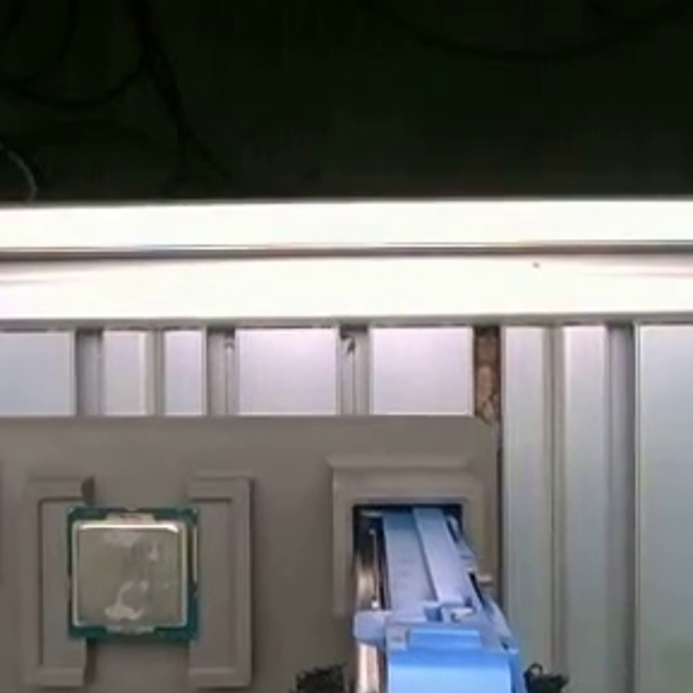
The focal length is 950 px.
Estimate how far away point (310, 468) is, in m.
0.275
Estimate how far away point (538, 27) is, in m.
1.095
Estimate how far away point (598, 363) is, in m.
0.282
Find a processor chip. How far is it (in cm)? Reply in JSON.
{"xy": [128, 555], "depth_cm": 26.3}
